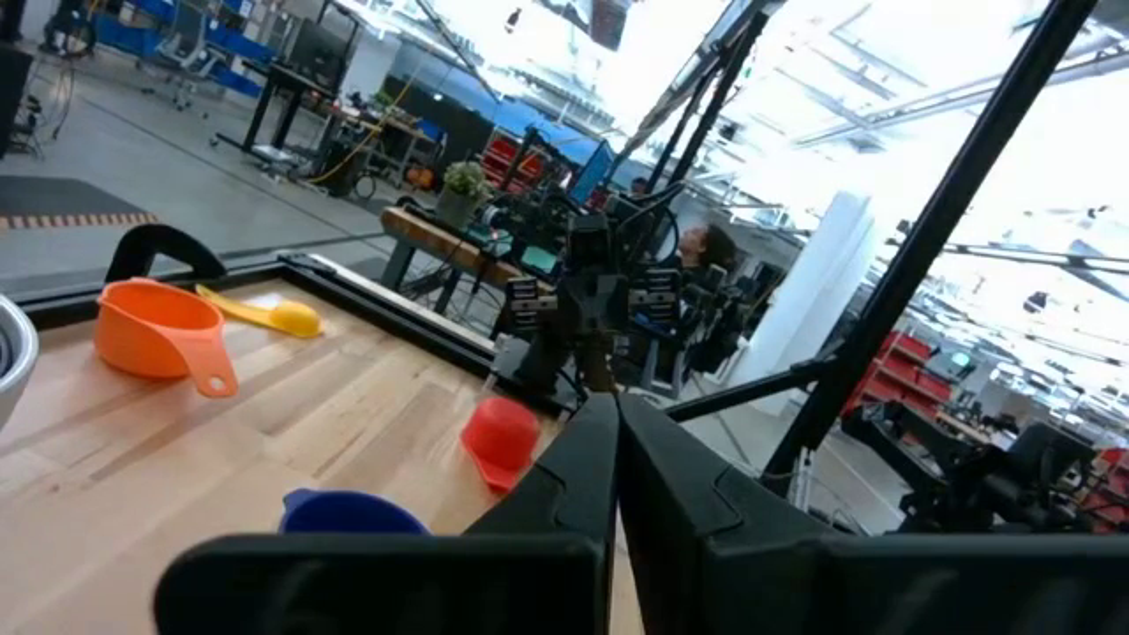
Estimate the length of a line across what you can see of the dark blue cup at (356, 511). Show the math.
Actual size ≈ 6.7 cm
Opposite edges: (286, 510), (408, 512)
Size in pixels = √((408 - 286)² + (512 - 510)²) = 122 px
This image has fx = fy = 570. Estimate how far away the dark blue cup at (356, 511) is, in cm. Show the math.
Distance from the camera = focal length · actual size / size in pixels = 570 · 6.7 / 122 = 31.3 cm
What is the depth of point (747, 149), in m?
5.203
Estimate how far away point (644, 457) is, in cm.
8.1
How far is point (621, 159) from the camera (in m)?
4.755
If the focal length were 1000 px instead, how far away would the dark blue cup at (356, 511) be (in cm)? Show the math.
Distance from the camera = focal length · actual size / size in pixels = 1000 · 6.7 / 122 = 54.9 cm
